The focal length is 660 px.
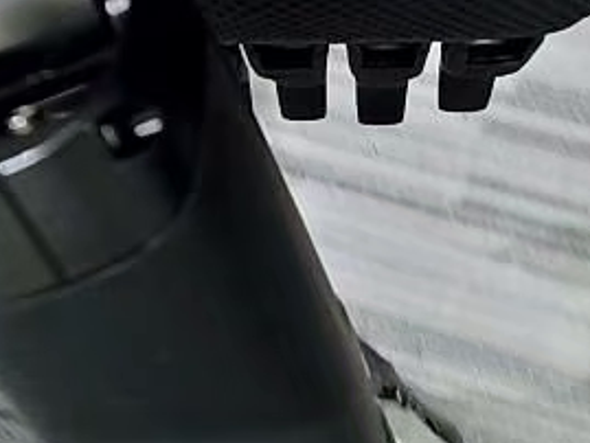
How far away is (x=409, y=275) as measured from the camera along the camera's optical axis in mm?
634

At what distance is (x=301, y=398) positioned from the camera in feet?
0.231

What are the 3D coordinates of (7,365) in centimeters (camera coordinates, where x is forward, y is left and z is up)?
(6.0, 2.5, -1.3)

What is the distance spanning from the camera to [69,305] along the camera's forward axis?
5.6cm

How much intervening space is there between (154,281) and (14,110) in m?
0.017

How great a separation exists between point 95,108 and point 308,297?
0.098ft

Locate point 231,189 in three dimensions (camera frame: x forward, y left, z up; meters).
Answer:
(0.059, 0.005, 0.003)

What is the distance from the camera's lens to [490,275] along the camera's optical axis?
622 mm

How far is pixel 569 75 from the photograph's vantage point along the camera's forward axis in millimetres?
649

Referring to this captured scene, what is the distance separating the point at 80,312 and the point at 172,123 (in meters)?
0.018

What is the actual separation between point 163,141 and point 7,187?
0.46 inches

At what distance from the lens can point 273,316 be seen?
0.213 ft

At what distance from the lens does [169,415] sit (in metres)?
0.066

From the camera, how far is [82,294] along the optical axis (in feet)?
0.184

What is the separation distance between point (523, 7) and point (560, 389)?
1.944ft

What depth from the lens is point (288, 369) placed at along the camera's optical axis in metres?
0.068

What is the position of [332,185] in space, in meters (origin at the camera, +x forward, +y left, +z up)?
(0.664, -0.038, 0.036)

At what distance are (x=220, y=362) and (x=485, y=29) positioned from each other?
4.8 centimetres
